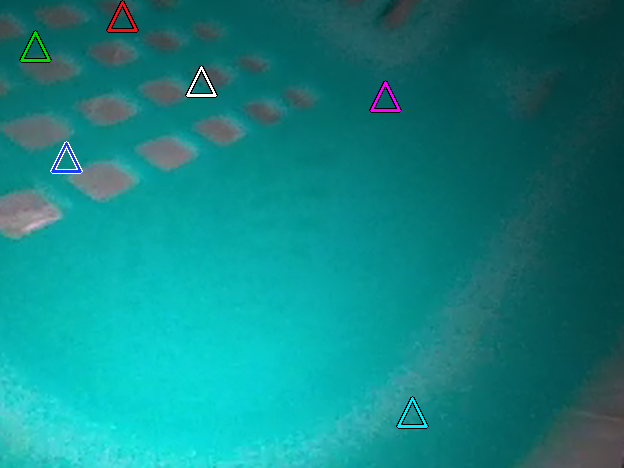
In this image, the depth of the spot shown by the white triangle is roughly 0.14 meters.
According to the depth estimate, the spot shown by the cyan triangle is 0.07 meters from the camera.
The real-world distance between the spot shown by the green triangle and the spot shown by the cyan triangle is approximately 0.08 meters.
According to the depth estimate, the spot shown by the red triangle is 0.15 meters from the camera.
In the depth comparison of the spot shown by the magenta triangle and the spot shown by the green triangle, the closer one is the spot shown by the green triangle.
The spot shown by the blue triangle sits 0.10 meters from the camera.
